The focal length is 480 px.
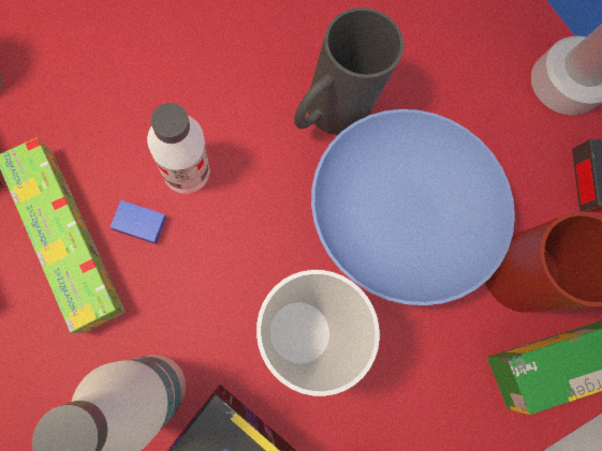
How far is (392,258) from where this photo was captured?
19.12 inches

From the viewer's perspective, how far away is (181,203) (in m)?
0.477

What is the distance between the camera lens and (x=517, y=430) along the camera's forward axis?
0.468m

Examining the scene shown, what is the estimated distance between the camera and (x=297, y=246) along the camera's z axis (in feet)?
1.579

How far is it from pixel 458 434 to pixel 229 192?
31.6cm

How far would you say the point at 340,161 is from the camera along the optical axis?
48.2cm

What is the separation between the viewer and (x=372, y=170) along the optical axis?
0.504 metres

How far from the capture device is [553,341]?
46.4cm

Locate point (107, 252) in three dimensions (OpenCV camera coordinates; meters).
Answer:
(-0.192, 0.026, 0.456)

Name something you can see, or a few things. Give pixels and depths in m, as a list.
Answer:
- mug (355, 51): 0.477 m

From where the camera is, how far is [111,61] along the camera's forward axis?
0.503 metres

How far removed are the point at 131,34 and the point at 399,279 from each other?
0.390 meters

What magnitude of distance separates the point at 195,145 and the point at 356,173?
0.582ft

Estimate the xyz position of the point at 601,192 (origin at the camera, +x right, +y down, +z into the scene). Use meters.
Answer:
(0.292, -0.033, 0.503)
